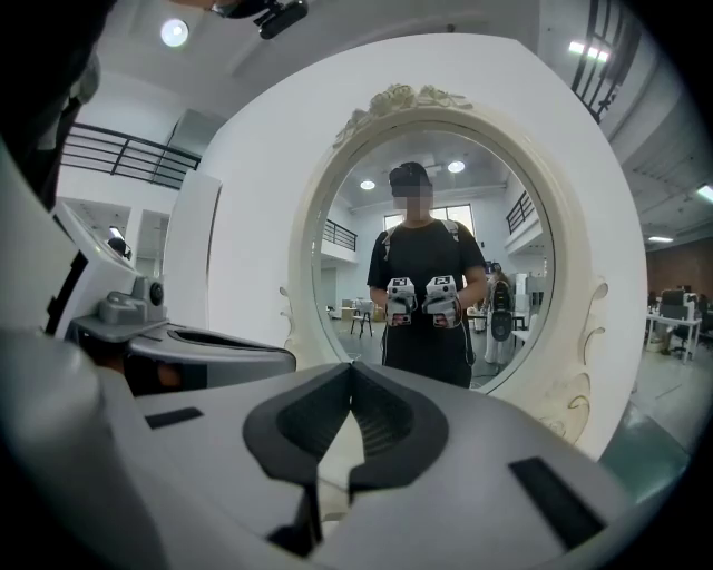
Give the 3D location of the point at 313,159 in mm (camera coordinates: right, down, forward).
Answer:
(-113, -318, 376)

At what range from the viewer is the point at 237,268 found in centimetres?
56.8

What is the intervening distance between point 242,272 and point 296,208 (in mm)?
352

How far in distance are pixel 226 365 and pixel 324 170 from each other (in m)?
0.40

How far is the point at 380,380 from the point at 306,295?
1.002 feet

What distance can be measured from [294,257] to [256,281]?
0.21 m

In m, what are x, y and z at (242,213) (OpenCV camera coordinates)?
(-0.478, -0.284, 0.594)

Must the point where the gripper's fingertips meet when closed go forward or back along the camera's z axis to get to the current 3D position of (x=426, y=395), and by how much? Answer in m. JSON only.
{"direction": "back", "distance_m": 0.044}

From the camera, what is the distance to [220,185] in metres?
0.88

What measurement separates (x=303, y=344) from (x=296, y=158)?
51.6 cm

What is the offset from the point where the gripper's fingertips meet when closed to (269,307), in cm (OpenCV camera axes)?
(-23.6, 2.1, 32.4)

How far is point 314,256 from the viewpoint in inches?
14.79

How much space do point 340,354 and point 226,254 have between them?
2.316ft

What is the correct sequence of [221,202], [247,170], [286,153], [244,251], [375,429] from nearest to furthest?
[375,429], [286,153], [244,251], [247,170], [221,202]

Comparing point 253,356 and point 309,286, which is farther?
point 309,286

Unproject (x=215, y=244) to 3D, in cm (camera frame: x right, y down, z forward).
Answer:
(-81.4, -21.2, 78.9)

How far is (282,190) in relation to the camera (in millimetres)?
440

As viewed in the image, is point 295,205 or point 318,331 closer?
point 318,331

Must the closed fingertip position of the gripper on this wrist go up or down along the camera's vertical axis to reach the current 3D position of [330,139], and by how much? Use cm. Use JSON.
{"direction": "up", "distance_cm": 41.6}

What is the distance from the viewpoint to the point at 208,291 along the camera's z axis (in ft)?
2.71

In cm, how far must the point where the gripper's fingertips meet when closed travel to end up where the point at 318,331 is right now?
25.8

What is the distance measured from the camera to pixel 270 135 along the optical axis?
562mm

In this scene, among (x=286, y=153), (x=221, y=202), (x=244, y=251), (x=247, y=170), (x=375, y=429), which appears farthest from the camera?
(x=221, y=202)

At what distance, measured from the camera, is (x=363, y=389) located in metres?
0.09

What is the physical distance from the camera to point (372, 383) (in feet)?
0.27

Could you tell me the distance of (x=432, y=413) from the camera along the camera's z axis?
50 mm

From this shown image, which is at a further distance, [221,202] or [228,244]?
[221,202]
